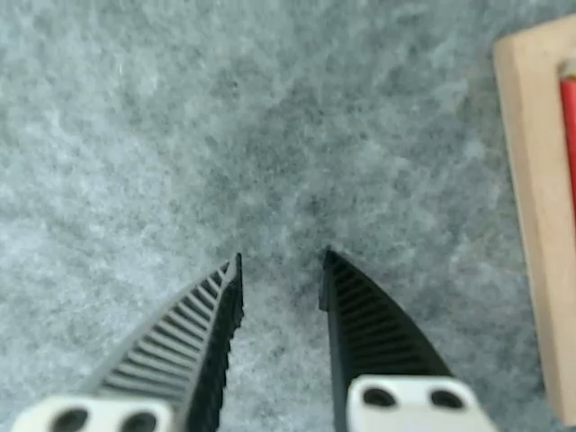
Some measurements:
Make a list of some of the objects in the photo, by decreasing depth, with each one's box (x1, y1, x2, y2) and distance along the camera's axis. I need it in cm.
1. red marker: [561, 59, 576, 212]; 9.8 cm
2. wooden tray: [495, 15, 576, 425]; 9.7 cm

